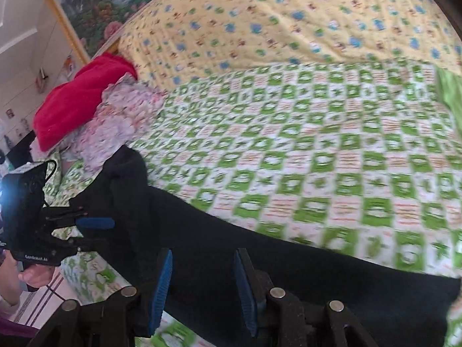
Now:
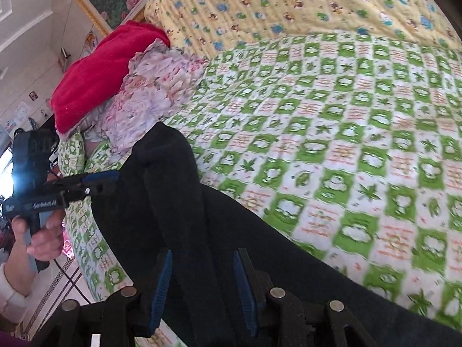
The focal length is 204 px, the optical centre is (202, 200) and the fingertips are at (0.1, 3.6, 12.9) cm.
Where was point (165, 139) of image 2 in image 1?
[128, 158]
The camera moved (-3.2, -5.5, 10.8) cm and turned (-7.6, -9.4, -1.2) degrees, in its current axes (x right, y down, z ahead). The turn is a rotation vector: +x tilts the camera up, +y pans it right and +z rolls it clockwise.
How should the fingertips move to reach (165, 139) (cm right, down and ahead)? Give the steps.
Match in image 1: (128, 158)
Lens distortion: too large to triangulate
Depth by eye ≈ 32.6 cm
Right of the camera ≈ -6.1 cm
Down from the camera ≈ -10.3 cm
From the fingertips = (right, down, depth) - fingertips = (-6.1, -10.3, 32.6) - (0.1, 3.6, 12.9) = (-6.2, -13.9, 19.7) cm
Between the fingers? no
